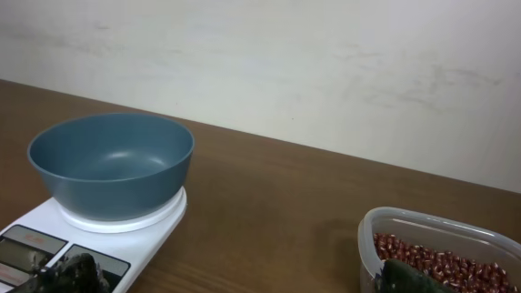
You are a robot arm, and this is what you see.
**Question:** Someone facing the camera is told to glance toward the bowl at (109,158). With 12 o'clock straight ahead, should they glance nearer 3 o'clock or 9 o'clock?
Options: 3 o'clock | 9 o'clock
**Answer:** 3 o'clock

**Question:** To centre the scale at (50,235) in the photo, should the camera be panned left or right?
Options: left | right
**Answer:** left

